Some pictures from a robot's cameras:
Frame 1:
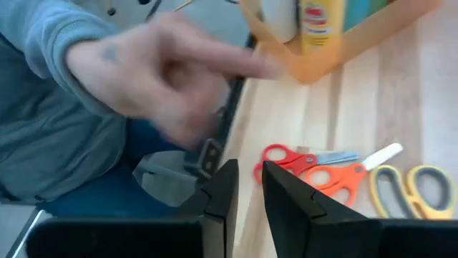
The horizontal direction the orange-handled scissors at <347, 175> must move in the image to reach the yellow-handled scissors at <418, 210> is right.
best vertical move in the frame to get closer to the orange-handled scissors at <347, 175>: down
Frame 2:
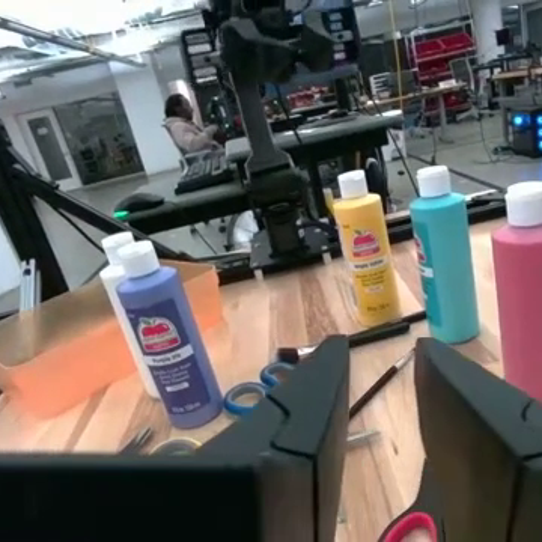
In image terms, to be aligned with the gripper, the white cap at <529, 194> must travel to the left.
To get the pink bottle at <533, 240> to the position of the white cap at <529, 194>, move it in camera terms 0.2 centimeters to the left, 2.8 centimeters up and 0.3 centimeters forward.
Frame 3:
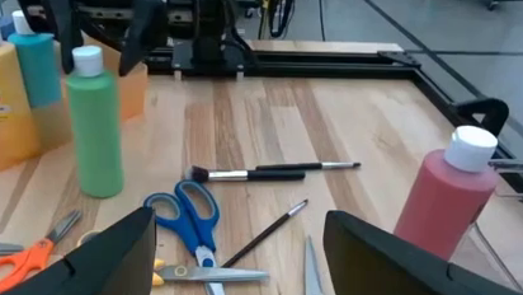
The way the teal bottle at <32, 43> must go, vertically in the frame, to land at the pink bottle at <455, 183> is down.
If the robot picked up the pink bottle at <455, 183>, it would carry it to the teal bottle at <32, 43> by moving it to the left in the frame.
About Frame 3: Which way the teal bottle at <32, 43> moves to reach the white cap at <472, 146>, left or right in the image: right.
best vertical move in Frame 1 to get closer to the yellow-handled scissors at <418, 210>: down
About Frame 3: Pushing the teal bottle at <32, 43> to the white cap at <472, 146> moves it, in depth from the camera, closer
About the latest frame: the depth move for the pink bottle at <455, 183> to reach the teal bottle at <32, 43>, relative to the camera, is farther
